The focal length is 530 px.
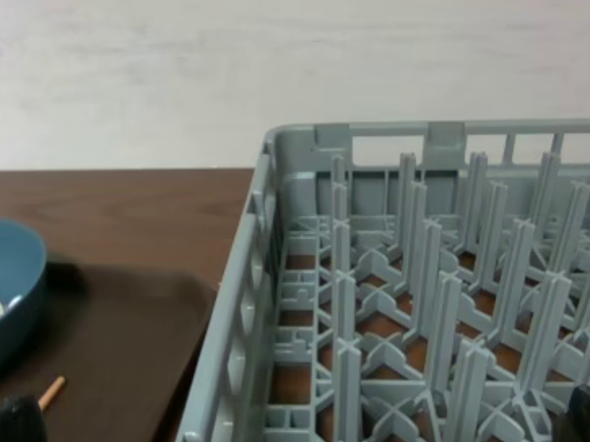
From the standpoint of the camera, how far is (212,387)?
0.625ft

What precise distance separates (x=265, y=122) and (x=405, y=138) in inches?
6.88

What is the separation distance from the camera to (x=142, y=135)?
610 millimetres

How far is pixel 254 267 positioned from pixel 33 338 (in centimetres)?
18.6

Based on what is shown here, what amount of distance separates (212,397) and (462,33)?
476 millimetres

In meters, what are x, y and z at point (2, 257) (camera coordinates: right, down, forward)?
(-0.234, 0.029, 0.417)

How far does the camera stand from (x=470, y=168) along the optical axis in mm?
425

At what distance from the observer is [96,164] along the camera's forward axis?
632 mm

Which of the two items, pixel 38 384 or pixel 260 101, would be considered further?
pixel 260 101

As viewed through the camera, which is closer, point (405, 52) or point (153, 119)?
point (405, 52)

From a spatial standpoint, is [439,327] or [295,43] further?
[295,43]

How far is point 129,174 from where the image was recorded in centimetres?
62.0

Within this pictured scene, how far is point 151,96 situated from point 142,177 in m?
0.092

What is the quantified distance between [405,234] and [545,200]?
111mm

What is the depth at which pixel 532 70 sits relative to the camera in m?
0.553

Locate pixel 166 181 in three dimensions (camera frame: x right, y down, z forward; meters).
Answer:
(-0.145, -0.044, 0.598)

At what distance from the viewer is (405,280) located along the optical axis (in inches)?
15.23

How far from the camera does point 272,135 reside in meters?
0.430

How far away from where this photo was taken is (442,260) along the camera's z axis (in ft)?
1.336

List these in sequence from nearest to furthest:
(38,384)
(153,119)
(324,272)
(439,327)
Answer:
(439,327)
(38,384)
(324,272)
(153,119)

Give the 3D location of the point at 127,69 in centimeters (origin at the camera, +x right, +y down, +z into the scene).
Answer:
(-18.0, -16.3, 57.3)

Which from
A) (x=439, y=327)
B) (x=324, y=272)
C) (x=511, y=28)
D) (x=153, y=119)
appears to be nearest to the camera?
(x=439, y=327)

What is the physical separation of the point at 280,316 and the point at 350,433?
0.455 feet
